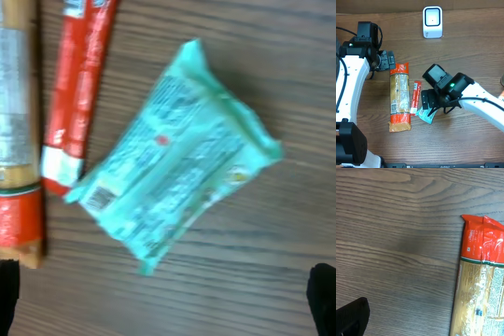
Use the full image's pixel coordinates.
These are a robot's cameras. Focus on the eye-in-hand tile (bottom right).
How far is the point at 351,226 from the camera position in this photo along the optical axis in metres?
0.271

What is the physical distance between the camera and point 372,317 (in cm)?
28.4

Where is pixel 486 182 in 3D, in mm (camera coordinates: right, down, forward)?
(101, -107, 218)

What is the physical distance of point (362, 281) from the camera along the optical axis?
0.279 meters

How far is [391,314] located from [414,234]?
146 millimetres

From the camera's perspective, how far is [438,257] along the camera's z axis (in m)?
0.247

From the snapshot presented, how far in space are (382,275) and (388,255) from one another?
0.036 metres

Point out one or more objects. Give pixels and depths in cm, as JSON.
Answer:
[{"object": "pasta bag", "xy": [488, 284], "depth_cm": 20.0}]

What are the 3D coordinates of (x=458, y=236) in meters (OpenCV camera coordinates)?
(0.062, -0.024, 0.236)

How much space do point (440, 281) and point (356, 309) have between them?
0.572 ft

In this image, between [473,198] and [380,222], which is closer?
[473,198]

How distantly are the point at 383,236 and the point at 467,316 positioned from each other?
18.3 centimetres

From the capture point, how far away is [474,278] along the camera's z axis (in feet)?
0.675

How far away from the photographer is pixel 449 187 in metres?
0.231

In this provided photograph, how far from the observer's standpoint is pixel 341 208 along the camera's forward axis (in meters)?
0.270

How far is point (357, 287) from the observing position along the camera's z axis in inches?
11.12

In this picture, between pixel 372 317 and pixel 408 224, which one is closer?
pixel 408 224

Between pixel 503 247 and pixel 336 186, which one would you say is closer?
pixel 503 247
